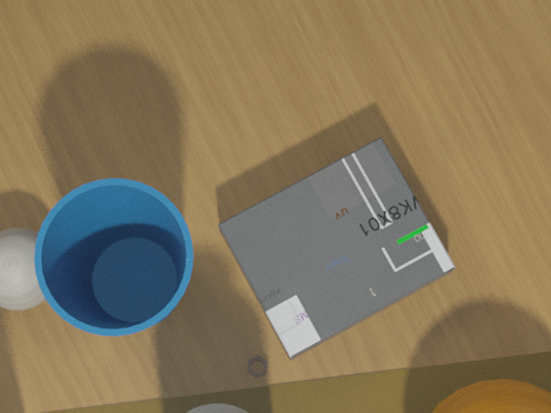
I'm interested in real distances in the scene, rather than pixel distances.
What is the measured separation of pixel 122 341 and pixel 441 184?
0.176 metres

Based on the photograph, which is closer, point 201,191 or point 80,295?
point 80,295

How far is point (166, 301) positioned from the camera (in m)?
0.724

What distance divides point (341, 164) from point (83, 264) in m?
0.133

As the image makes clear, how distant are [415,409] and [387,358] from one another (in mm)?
28

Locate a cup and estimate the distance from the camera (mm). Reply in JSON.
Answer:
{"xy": [114, 257], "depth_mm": 727}

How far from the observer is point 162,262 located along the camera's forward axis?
28.62 inches

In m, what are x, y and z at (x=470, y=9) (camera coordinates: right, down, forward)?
(0.099, -0.101, 0.751)

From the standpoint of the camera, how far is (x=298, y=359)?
0.724 meters

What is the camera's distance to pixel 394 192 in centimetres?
70.8

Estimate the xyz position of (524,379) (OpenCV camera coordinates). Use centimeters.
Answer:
(12.2, 8.5, 72.1)

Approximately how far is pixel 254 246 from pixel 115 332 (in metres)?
0.101

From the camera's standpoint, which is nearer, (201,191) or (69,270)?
(69,270)

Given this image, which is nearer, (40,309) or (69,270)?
(69,270)

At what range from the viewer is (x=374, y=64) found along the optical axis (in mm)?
747

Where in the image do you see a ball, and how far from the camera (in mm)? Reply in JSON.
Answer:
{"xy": [18, 270], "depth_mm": 691}

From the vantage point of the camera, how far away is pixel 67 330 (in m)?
0.726

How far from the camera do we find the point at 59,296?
0.646m

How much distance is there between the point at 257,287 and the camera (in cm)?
70.1
